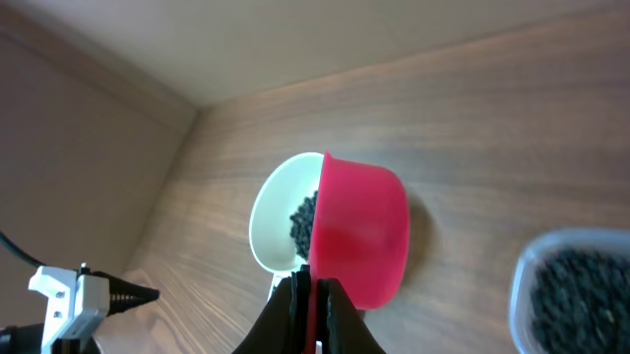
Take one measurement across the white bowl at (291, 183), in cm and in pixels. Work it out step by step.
Actual size ≈ 16.2 cm
Edges: (272, 271), (291, 158)
Size in the image = √((291 - 272)² + (271 - 158)²) = 115 px
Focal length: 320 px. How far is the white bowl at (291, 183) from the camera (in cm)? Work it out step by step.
Depth = focal length × actual size / size in the image = 320 × 16.2 / 115 = 45.1 cm
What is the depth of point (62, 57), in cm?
88.4
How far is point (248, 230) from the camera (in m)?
0.65
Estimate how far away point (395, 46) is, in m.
0.54
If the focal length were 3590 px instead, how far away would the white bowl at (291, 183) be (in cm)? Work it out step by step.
Depth = focal length × actual size / size in the image = 3590 × 16.2 / 115 = 505.7 cm
